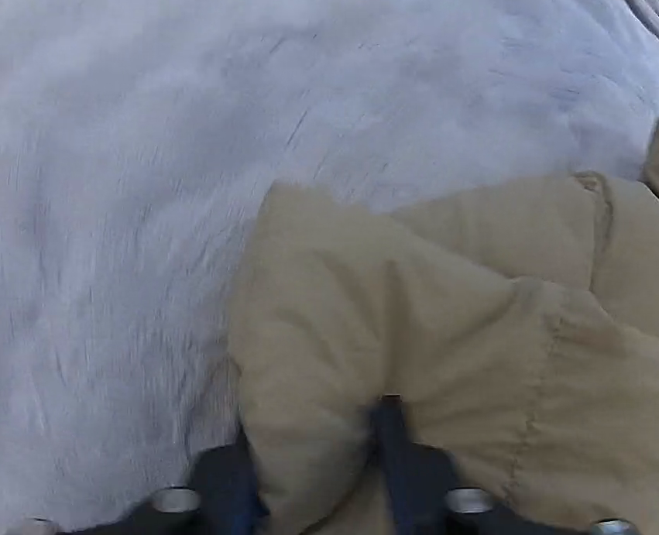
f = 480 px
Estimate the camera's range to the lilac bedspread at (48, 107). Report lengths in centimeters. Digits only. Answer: 14.4
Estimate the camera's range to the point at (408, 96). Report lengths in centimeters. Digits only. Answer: 20.3
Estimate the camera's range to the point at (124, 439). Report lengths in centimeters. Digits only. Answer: 11.8
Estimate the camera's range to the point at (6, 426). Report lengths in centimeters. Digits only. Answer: 10.7
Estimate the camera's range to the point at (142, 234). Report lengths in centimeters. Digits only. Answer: 14.1
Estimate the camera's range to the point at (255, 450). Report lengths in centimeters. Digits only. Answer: 9.9
